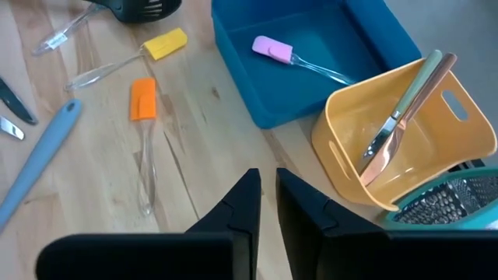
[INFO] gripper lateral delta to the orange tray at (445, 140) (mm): 271 right
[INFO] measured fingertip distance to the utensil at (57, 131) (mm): 299
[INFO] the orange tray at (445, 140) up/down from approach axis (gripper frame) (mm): 73 down
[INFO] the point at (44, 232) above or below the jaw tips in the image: below
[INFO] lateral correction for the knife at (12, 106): left
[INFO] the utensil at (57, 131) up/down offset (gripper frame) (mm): 40 down
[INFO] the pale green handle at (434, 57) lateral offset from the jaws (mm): 229 right
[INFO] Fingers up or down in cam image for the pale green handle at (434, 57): up
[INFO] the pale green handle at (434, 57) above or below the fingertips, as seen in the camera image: above
